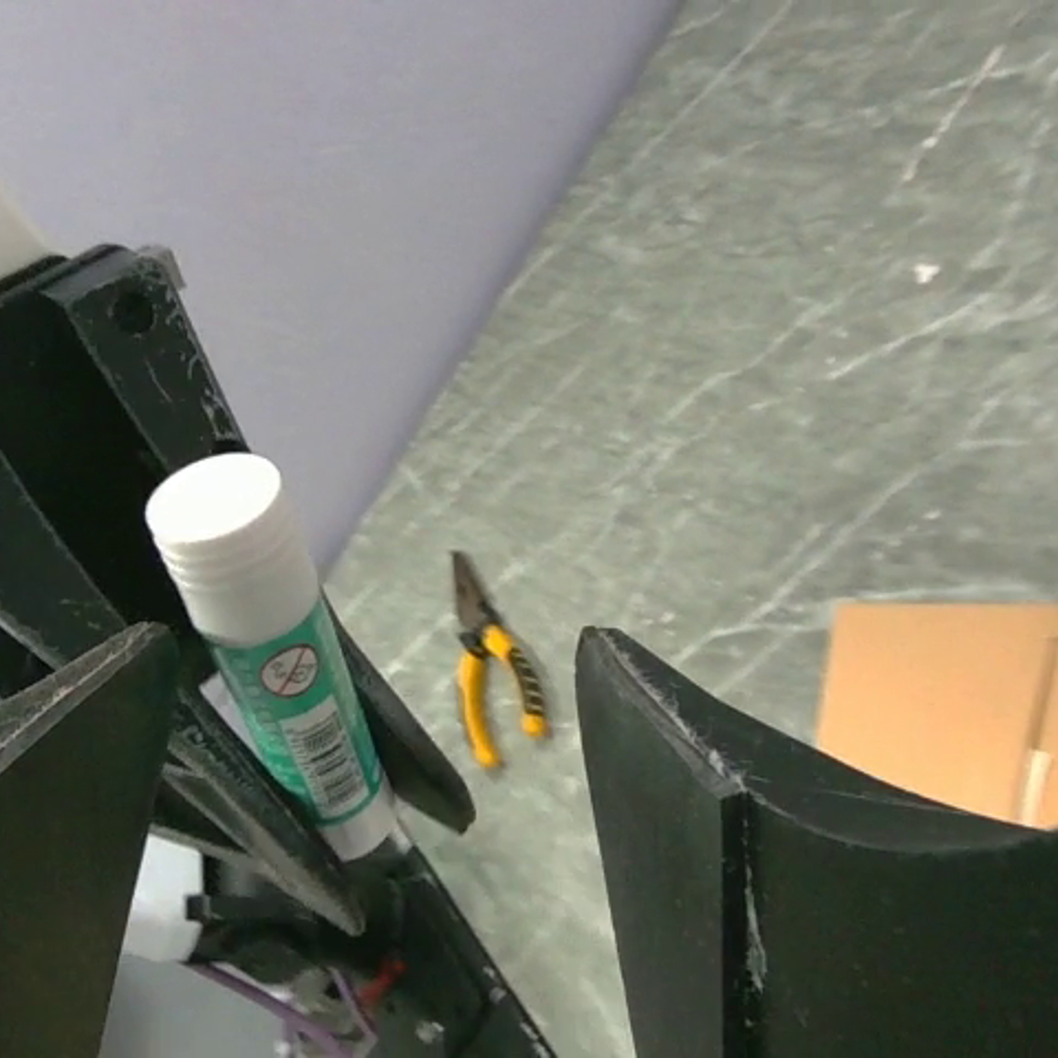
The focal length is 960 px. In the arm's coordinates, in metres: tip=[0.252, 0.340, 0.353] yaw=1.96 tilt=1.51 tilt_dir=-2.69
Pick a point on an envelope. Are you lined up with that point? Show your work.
Envelope: at (1003, 706)
Going straight down, the gripper lands at: (377, 644)
Offset right in the image: about 0.002 m
Offset up in the image: about 0.093 m, ignoring height (the point only appears below the landing spot because of the viewpoint)
Image right, in the arm's axes = (cos(yaw), sin(yaw)) = (cos(1.96), sin(1.96)) = (-0.379, 0.925)
Image up, in the arm's axes = (-sin(yaw), cos(yaw)) = (-0.925, -0.379)
Move = offset right * image right + offset up * image up = 0.002 * (-0.379, 0.925) + 0.093 * (-0.925, -0.379) = (-0.087, -0.033) m
Goal = tip + move = (0.252, 0.340) + (-0.087, -0.033) = (0.165, 0.307) m
Length of the move = sqrt((-0.087)^2 + (-0.033)^2) = 0.093 m
Lined up (within 0.02 m)? 0.093 >= 0.02, so no
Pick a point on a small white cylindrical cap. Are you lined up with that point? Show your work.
Small white cylindrical cap: at (219, 512)
Going straight down, the gripper lands at: (377, 644)
Offset right in the image: about 0.004 m
Offset up in the image: about 0.007 m
Image right, in the arm's axes = (cos(yaw), sin(yaw)) = (cos(1.96), sin(1.96)) = (-0.379, 0.925)
Image up, in the arm's axes = (-sin(yaw), cos(yaw)) = (-0.925, -0.379)
Move = offset right * image right + offset up * image up = 0.004 * (-0.379, 0.925) + 0.007 * (-0.925, -0.379) = (-0.008, 0.001) m
Goal = tip + move = (0.252, 0.340) + (-0.008, 0.001) = (0.244, 0.341) m
Length of the move = sqrt((-0.008)^2 + 0.001^2) = 0.008 m
Lined up (within 0.02 m)? 0.008 < 0.02, so yes
